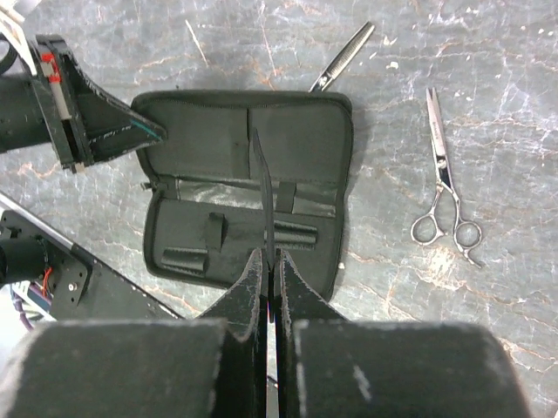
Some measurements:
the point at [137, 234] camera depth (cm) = 44
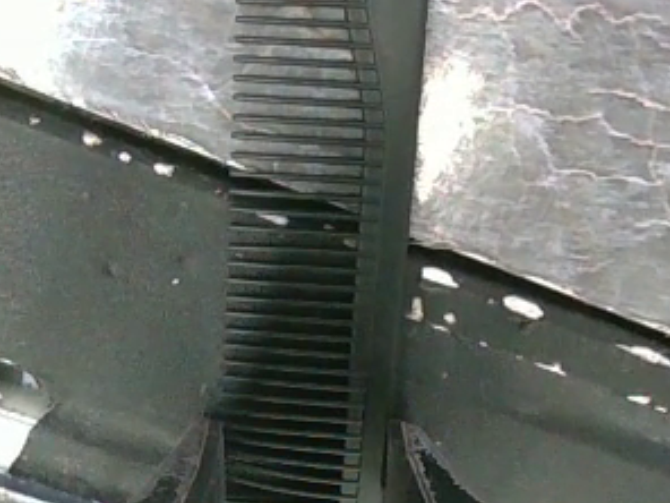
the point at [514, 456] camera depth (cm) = 15
